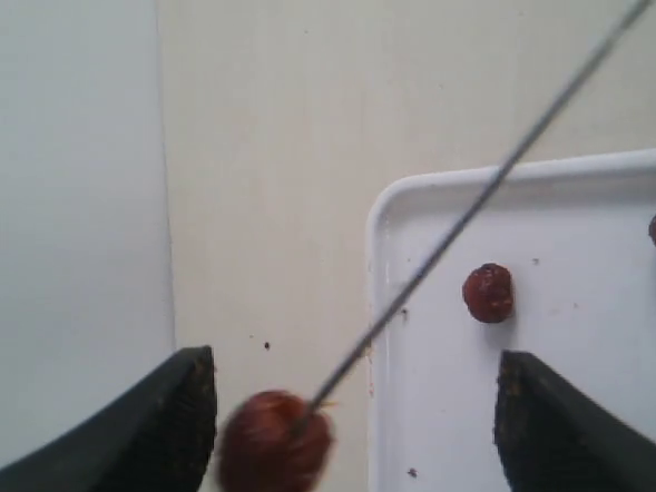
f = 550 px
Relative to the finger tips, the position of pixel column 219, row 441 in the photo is lower.
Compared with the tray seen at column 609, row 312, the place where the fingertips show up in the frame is lower.
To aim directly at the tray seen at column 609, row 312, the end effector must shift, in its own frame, down.
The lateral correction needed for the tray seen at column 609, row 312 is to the right.
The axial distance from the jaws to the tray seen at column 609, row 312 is 93mm.
